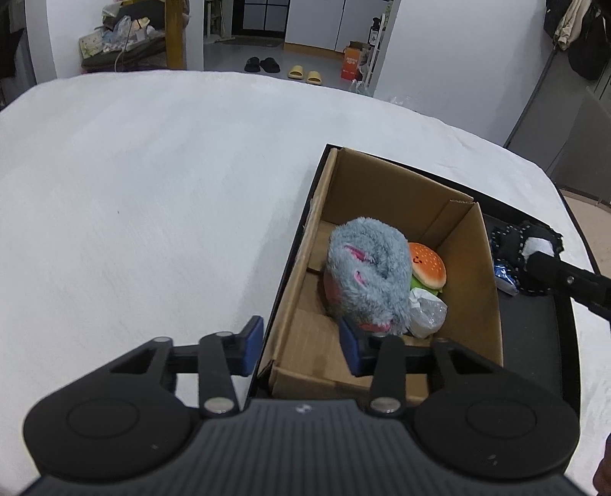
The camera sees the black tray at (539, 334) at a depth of 26.0 cm.
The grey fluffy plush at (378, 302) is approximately 6.1 cm in width.
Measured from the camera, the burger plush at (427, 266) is 24.0 cm away.
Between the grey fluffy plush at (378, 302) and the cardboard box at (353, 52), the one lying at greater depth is the cardboard box.
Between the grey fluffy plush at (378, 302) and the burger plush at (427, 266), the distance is 7.9 cm.
